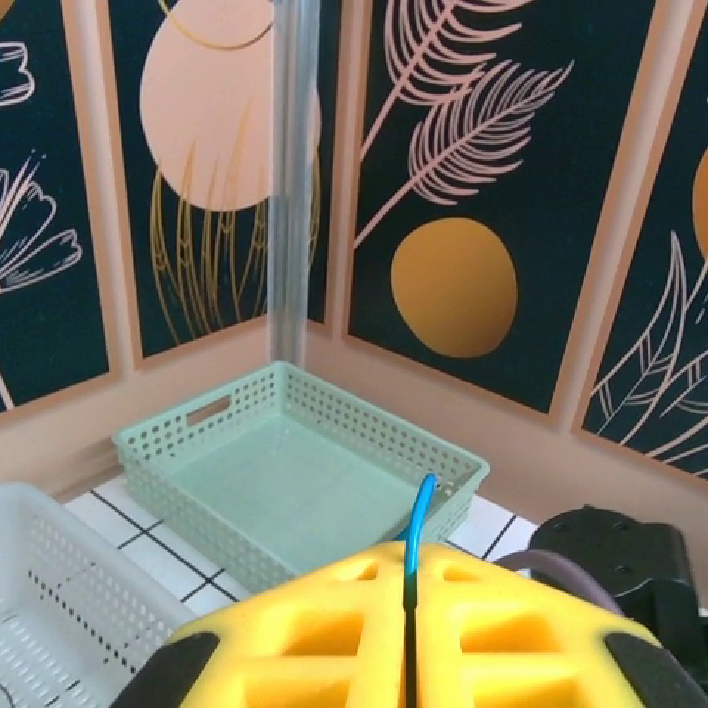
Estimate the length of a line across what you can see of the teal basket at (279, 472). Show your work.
Real span ≈ 31.5 cm
Opposite edges: (150, 510), (426, 433)
Span in pixels = √((426 − 150)² + (510 − 433)²) = 287 px
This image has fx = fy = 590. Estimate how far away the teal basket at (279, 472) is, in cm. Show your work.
Distance = focal length × real span / span in pixels = 590 × 31.5 / 287 = 64.8 cm
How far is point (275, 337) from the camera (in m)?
0.889
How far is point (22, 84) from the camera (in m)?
0.501
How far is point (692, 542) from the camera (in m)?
0.654
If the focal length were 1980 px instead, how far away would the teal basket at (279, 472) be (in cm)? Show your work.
Distance = focal length × real span / span in pixels = 1980 × 31.5 / 287 = 217.3 cm
